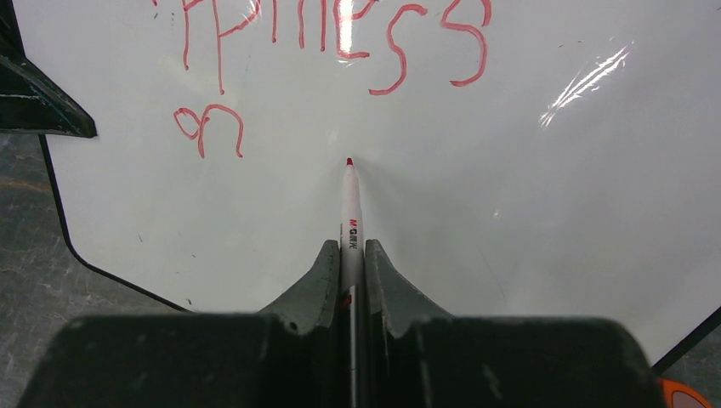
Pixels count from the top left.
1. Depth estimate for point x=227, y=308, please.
Approximately 28.4 cm
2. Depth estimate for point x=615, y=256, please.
Approximately 17.3 cm
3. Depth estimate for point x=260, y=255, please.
Approximately 24.8 cm
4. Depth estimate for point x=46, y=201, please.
Approximately 37.0 cm
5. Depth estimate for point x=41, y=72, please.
Approximately 23.5 cm
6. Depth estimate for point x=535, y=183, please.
Approximately 16.9 cm
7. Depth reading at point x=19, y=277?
Approximately 34.8 cm
